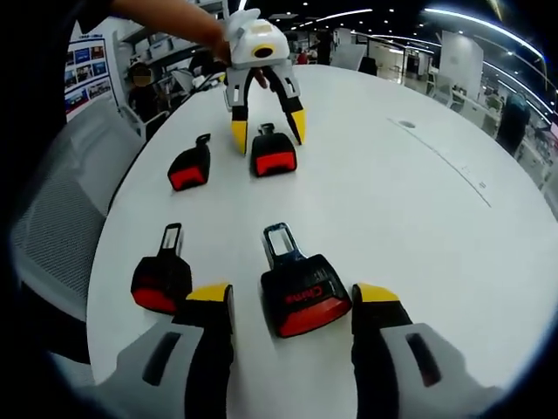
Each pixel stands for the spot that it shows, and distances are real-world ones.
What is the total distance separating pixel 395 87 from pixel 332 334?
1053mm

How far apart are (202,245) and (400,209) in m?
0.203

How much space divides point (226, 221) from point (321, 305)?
123 mm

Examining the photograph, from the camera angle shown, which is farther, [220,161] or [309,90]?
[309,90]

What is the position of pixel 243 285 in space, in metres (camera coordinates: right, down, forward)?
(-0.032, 0.062, 0.131)

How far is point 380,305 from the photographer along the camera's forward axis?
76mm

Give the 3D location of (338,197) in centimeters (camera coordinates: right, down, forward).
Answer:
(5.6, -0.8, 18.7)

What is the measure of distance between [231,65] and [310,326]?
31.3 centimetres

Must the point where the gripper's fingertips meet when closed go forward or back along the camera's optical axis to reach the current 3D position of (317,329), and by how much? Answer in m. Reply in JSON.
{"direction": "back", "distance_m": 0.021}

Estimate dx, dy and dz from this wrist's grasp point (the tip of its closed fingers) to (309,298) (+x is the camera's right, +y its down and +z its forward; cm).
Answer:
(1.0, -0.8, -3.0)

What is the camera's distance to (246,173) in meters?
0.228

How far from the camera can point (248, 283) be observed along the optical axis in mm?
133

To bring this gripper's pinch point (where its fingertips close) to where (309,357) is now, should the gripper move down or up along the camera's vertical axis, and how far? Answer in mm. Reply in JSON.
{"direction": "down", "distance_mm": 39}

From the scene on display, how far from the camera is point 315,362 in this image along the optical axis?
0.287 feet

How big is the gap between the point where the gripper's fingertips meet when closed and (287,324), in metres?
0.037

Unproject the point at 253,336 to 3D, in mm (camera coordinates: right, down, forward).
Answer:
(-22, 91, 103)

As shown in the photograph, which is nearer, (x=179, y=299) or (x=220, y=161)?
(x=179, y=299)

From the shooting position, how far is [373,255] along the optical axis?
0.455 feet

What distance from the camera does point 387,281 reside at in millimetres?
121

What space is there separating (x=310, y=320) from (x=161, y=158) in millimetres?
366

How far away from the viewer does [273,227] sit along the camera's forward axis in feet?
0.516

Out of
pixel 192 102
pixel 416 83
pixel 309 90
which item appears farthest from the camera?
pixel 416 83

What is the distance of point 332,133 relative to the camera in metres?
0.287

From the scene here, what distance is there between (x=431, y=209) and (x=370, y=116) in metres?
0.277

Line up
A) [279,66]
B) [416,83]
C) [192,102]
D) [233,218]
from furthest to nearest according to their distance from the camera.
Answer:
[416,83], [192,102], [279,66], [233,218]

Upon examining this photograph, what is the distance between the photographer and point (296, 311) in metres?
0.092

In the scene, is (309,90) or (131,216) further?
(309,90)
